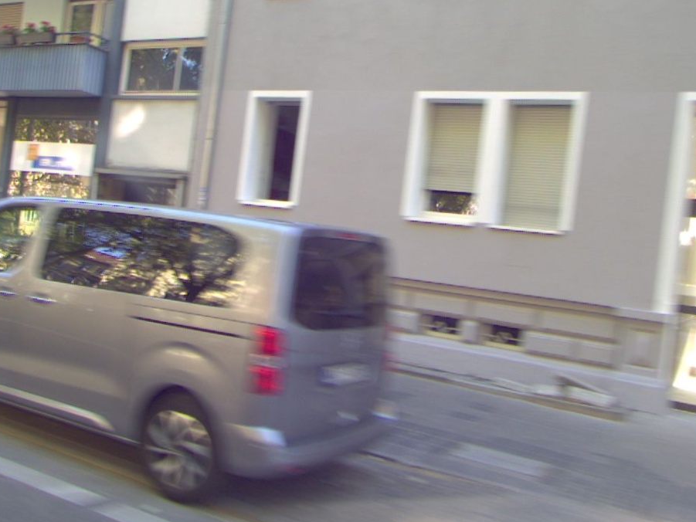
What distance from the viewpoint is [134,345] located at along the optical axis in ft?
16.7

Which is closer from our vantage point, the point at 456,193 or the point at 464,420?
the point at 464,420

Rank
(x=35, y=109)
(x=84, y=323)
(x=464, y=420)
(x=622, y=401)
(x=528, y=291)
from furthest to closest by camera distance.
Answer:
(x=35, y=109)
(x=528, y=291)
(x=622, y=401)
(x=464, y=420)
(x=84, y=323)

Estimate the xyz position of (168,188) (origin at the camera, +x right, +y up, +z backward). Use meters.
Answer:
(-3.40, 1.32, -14.21)

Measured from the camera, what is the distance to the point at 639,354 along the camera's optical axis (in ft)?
31.7

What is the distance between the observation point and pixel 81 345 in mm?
5340

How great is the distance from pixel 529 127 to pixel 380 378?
20.2 feet

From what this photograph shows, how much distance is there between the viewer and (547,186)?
419 inches

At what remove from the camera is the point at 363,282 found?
5.47 metres

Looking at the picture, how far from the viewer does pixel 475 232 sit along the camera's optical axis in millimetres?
10691

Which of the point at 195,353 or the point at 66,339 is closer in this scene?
the point at 195,353

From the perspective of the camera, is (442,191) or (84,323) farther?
(442,191)

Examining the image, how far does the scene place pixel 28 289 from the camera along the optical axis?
573 centimetres

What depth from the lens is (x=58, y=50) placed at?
14379mm

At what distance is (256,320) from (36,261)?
214 cm

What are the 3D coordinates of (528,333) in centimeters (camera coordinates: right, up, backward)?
(242, -94, -1040)

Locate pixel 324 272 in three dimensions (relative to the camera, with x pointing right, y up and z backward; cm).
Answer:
(-15, -8, -498)

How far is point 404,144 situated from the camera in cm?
1125

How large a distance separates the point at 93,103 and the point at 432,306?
801cm

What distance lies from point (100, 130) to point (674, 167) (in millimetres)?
10098

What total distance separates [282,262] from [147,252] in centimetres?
112

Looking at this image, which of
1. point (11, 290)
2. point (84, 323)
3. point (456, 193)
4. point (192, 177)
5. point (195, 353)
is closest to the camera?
point (195, 353)

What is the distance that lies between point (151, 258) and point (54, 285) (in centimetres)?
91
